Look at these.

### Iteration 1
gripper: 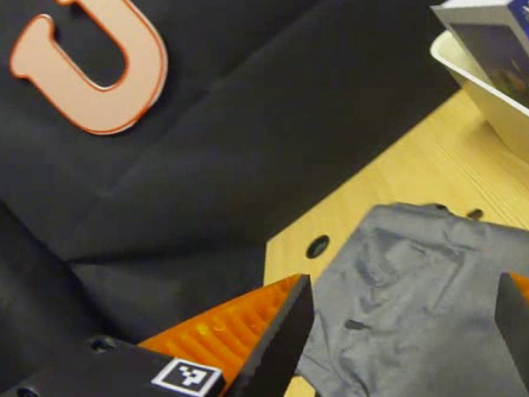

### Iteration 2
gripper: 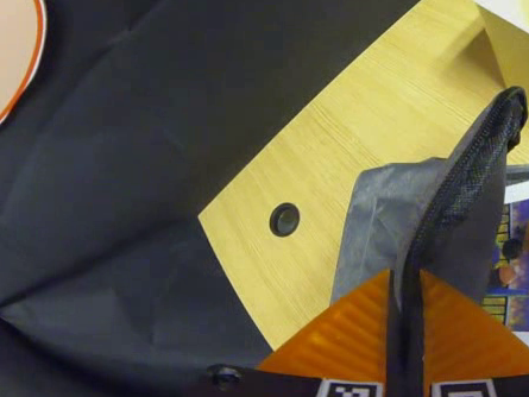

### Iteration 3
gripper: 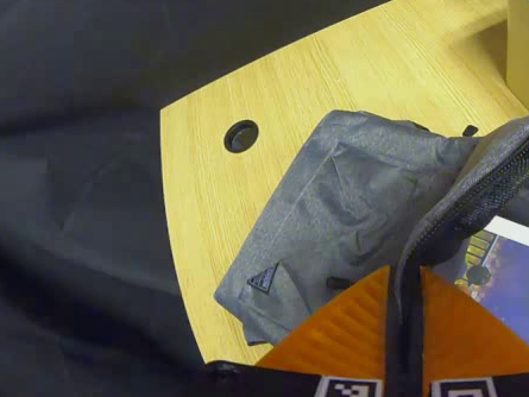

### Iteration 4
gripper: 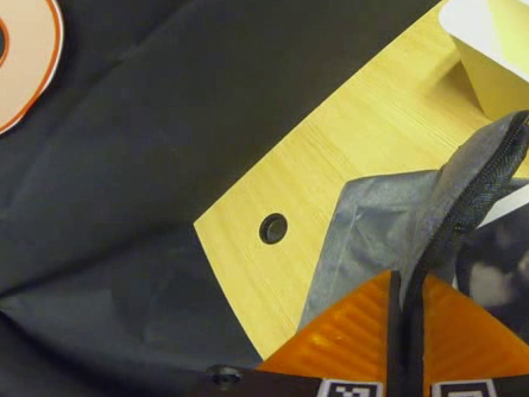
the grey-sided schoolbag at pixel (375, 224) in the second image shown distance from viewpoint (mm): 446
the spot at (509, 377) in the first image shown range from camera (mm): 241
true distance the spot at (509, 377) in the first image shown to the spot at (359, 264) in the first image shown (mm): 275
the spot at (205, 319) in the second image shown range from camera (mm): 745
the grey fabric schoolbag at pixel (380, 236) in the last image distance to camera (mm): 456
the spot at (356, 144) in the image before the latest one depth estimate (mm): 426
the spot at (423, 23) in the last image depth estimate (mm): 595
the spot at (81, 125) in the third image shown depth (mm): 623
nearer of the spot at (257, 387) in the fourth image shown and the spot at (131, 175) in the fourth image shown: spot at (257, 387) in the fourth image shown
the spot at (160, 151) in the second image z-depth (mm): 549
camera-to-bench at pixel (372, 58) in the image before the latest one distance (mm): 507
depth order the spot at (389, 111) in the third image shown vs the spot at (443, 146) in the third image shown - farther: spot at (389, 111) in the third image shown
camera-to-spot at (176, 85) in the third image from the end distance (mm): 473
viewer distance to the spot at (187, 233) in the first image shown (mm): 834
